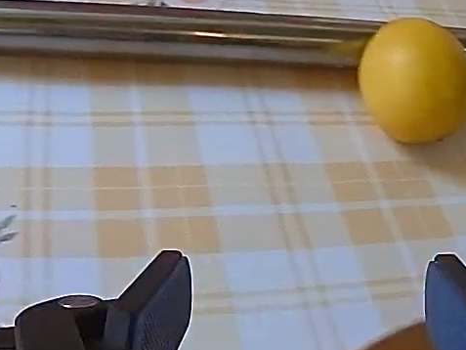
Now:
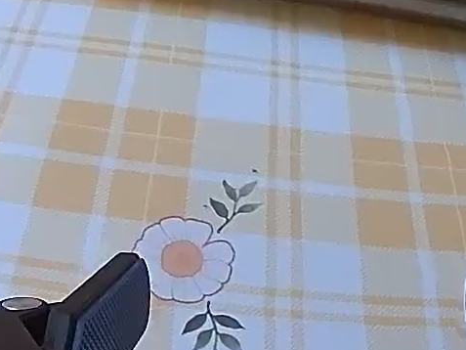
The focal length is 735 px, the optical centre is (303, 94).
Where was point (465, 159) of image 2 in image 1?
[194, 176]
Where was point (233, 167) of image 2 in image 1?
out of view
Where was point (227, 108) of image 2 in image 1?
out of view
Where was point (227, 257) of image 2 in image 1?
out of view
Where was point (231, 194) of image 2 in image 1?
out of view
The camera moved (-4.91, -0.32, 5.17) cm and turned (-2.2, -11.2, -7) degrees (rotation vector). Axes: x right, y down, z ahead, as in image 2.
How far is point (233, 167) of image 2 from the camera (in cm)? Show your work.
In image 1: out of view, so can't triangulate
Depth ~ 24.8 cm
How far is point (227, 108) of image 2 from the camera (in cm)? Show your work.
In image 1: out of view, so can't triangulate
Depth ~ 26.7 cm
